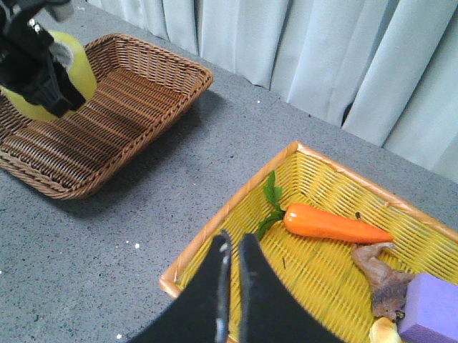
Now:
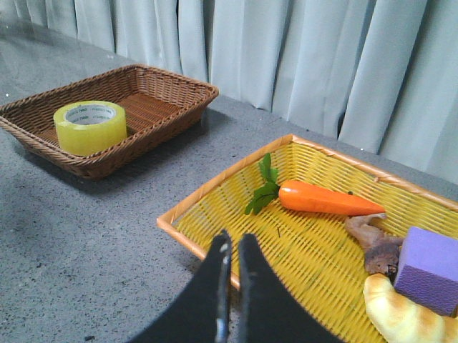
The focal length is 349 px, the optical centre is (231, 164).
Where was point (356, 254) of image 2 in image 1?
[362, 286]
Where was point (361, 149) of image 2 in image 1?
[366, 141]
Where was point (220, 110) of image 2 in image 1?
[213, 89]
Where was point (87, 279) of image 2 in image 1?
[90, 334]
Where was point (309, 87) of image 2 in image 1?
[315, 74]
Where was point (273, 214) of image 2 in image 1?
[278, 238]
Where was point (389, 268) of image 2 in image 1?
[397, 314]
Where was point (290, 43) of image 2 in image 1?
[296, 18]
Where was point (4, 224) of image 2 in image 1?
out of view
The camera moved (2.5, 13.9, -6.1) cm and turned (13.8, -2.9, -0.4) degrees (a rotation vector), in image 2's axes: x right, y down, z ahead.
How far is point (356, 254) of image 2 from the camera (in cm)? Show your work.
Same point in image 1: (362, 286)
Lens distortion: small
With the camera's turn undone = (362, 286) rotated by (-13.8, 2.9, 0.4) degrees = (400, 397)
Disparity in y = 397 - 254 = 143 px
Pixels from centre = 397 - 164 = 233 px
Depth = (focal length * move down - pixels from centre * move ahead) / disparity = (349 * 13.9 - 233 * (-6.1)) / 143 = (4851.1 - (-1421.3)) / 143 = 6272.4 / 143 = 43.9 cm
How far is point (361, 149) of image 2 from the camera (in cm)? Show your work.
Same point in image 1: (366, 141)
Lens distortion: small
With the camera's turn undone = (366, 141) rotated by (-13.8, 2.9, 0.4) degrees = (389, 227)
Disparity in y = 227 - 149 = 78 px
Pixels from centre = 227 - 164 = 63 px
Depth = (focal length * move down - pixels from centre * move ahead) / disparity = (349 * 13.9 - 63 * (-6.1)) / 78 = (4851.1 - (-384.3)) / 78 = 5235.4 / 78 = 67.1 cm
